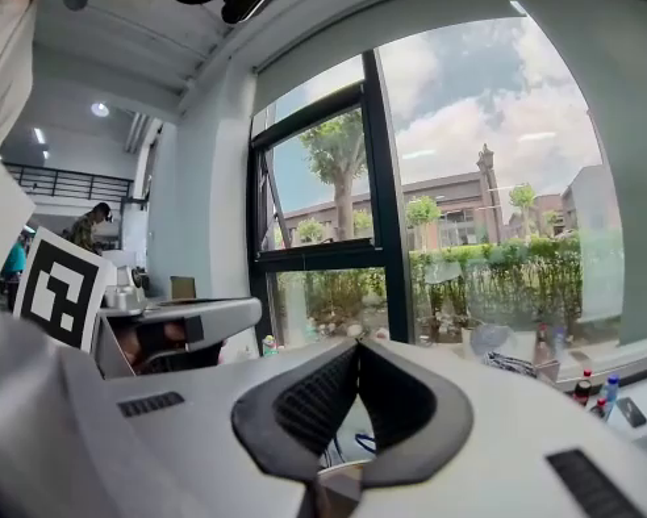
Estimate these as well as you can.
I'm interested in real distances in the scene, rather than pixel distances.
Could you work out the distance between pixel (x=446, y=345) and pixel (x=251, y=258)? 117.5 cm
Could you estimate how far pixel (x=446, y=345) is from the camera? 73.6 cm
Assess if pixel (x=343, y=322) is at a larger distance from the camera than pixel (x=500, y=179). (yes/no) yes
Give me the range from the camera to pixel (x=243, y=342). 117.4 cm
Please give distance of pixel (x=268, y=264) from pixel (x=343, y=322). 55.0 cm
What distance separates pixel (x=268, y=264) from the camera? 119.6 cm
